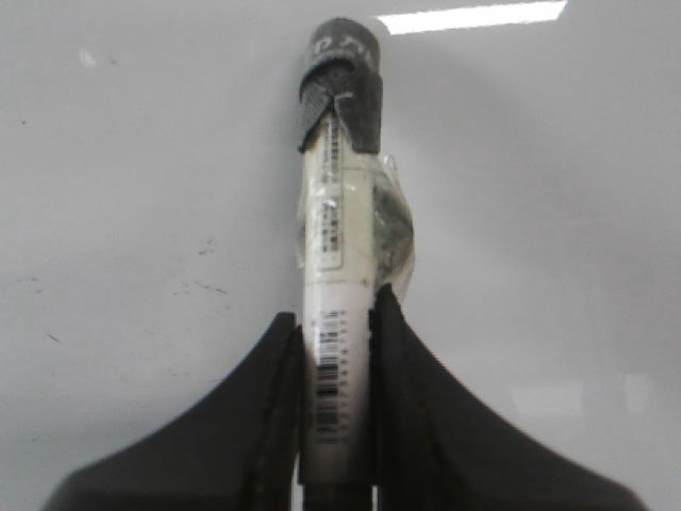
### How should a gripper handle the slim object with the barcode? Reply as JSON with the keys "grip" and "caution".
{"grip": "hold it gently but firmly around the middle of its body", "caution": "avoid snagging the loose clear plastic on its side"}

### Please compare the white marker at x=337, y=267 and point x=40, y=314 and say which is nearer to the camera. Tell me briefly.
Pretty sure it's the white marker at x=337, y=267.

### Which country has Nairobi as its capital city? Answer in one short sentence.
Nairobi is the capital of Kenya.

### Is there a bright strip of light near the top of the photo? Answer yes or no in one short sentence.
Yes, there is a bright strip of light near the top.

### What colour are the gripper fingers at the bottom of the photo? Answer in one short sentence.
The gripper fingers are black.

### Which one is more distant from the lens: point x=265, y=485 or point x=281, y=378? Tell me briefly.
Point x=281, y=378 sits farther back.

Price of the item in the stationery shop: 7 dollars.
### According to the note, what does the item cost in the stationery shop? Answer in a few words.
7 dollars

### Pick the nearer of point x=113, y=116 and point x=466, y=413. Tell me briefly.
Looks like point x=466, y=413.

